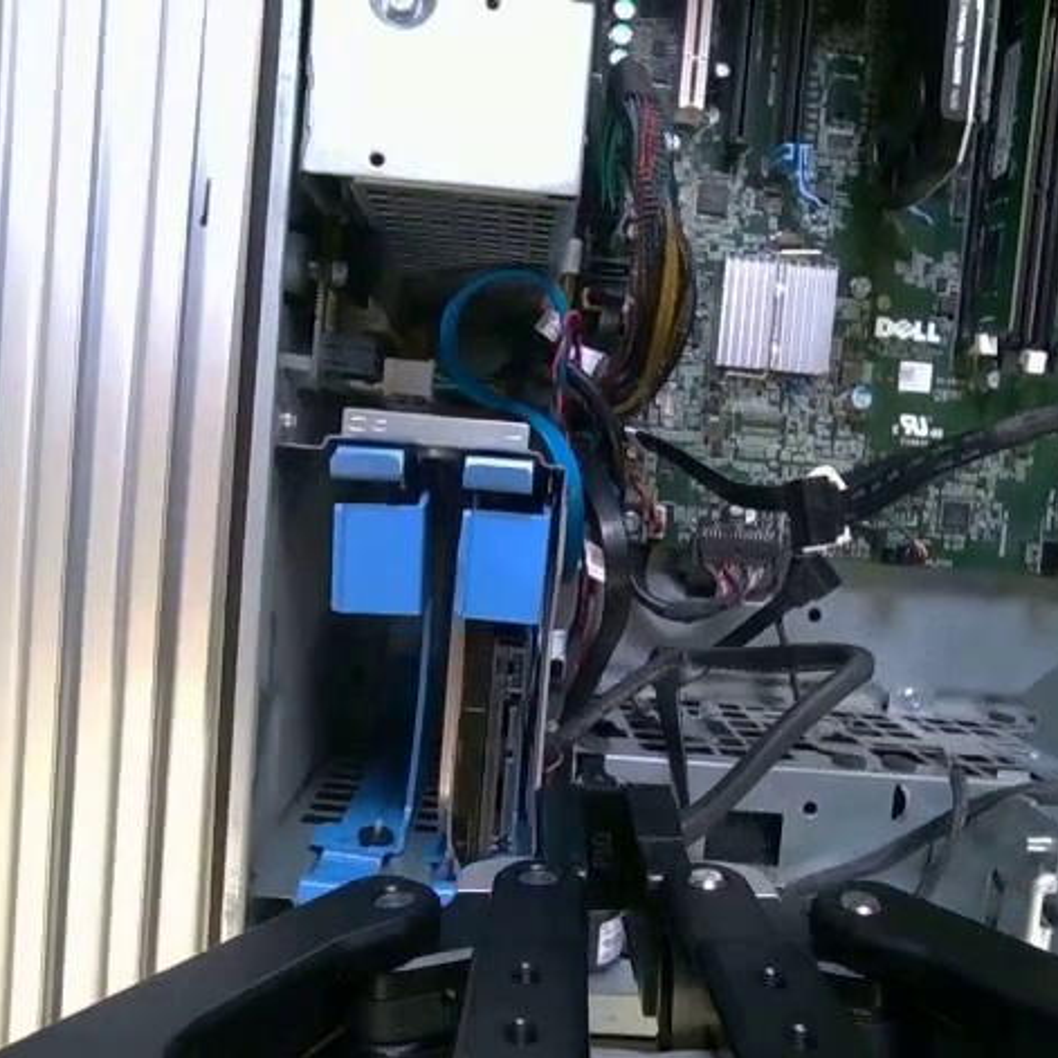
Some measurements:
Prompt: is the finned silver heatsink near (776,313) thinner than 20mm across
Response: No.

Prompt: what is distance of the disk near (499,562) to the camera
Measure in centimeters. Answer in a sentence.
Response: The estimated depth of the disk near (499,562) from the camera is 21.1cm.

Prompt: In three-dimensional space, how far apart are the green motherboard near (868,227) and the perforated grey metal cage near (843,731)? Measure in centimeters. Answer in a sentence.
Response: The 3D distance between the green motherboard near (868,227) and the perforated grey metal cage near (843,731) comes to 19.3cm.

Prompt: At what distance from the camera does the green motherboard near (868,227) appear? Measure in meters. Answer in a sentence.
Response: From the viewpoint of this photo, the green motherboard near (868,227) is 0.342m away.

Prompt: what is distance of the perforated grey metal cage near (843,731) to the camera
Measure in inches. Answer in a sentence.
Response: Measured from the camera, the perforated grey metal cage near (843,731) is 12.9in away.

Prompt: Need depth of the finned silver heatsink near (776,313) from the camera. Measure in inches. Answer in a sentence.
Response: The z-distance from the camera to the finned silver heatsink near (776,313) is 13.2in.

